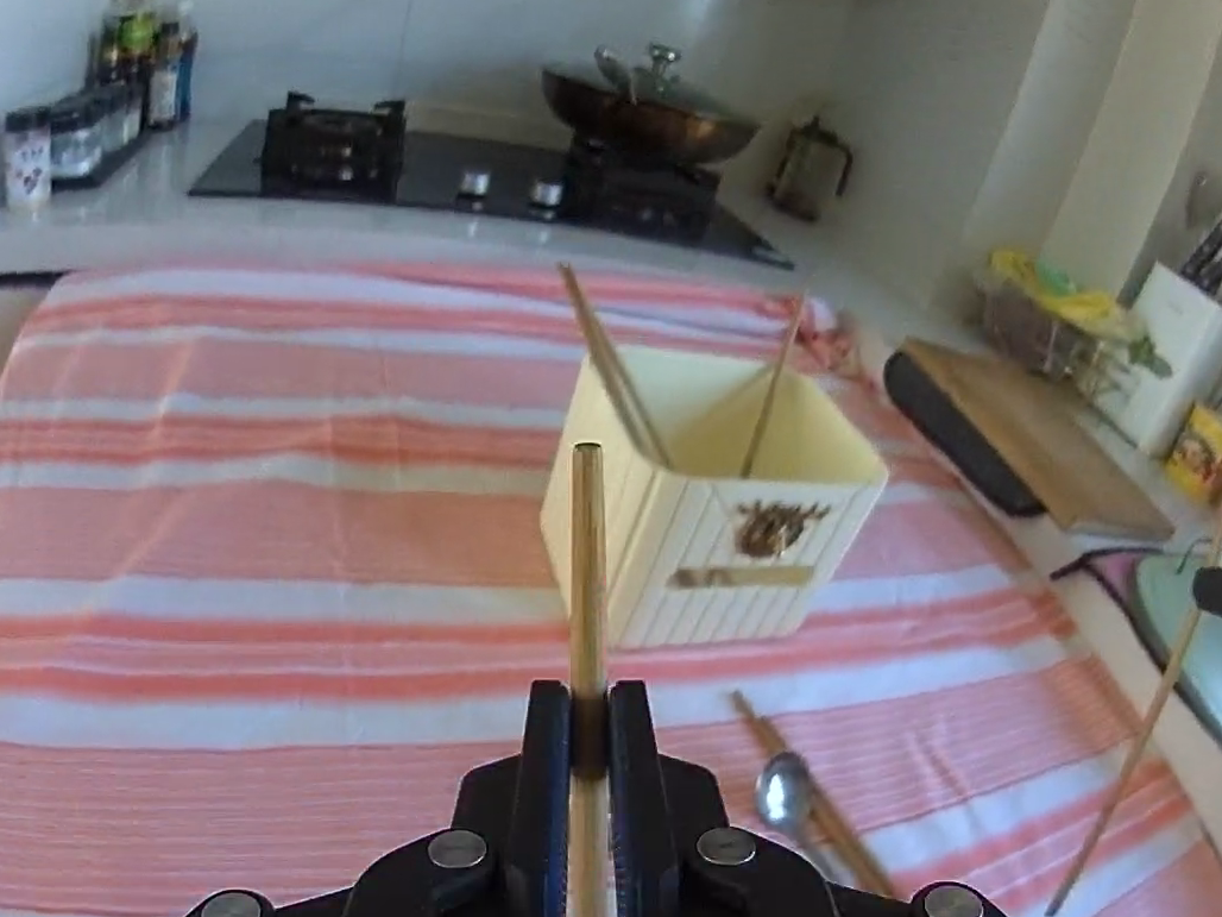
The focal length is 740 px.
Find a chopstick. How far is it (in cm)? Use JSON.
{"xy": [590, 515], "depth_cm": 15.1}
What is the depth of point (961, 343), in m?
0.889
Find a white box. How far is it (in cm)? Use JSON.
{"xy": [709, 552], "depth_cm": 37.2}
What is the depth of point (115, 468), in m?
0.413
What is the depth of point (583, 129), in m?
0.888
